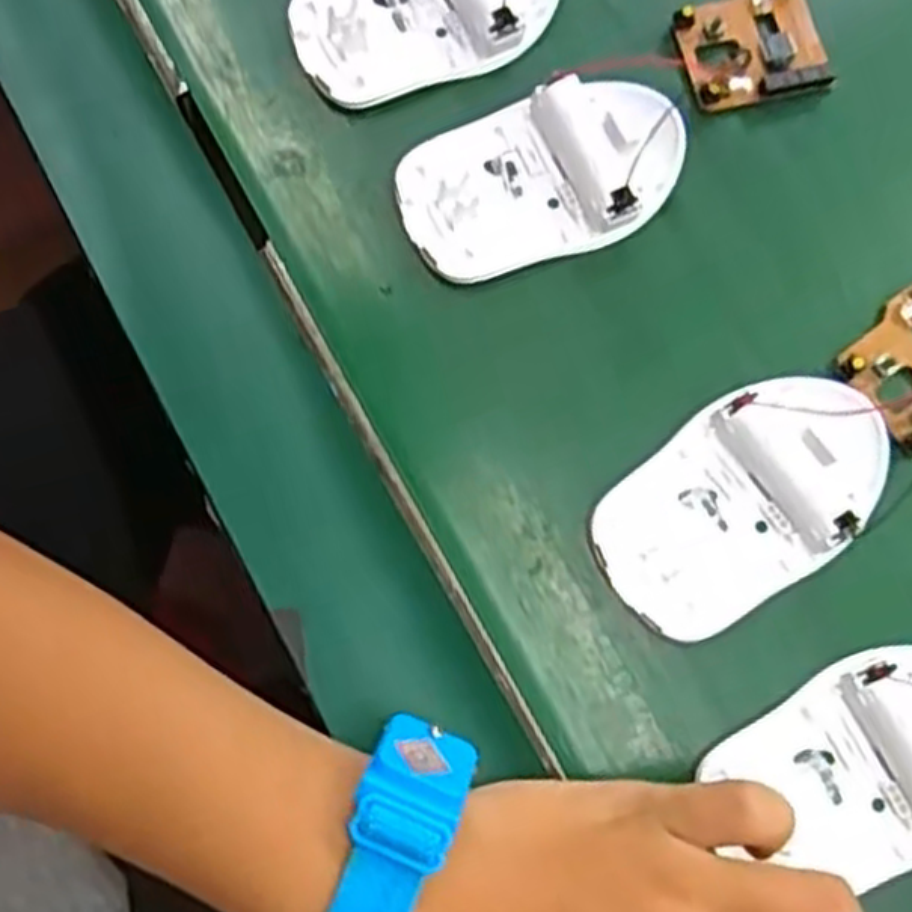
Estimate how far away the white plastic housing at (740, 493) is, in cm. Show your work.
Opposite edges: (620, 600), (874, 404)
Physical size ≈ 10.0 cm
Size in pixels = √((874 − 620)² + (600 − 404)²) = 321 px
Focal length ≈ 1060 px
Distance from the camera = focal length × physical size ÷ size in pixels = 1060 × 10.0 ÷ 321 = 33.0 cm
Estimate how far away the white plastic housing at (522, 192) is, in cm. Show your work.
Opposite edges: (412, 244), (682, 114)
Physical size ≈ 10.1 cm
Size in pixels = √((682 − 412)² + (244 − 114)²) = 300 px
Distance from the camera = focal length × physical size ÷ size in pixels = 1060 × 10.1 ÷ 300 = 35.7 cm
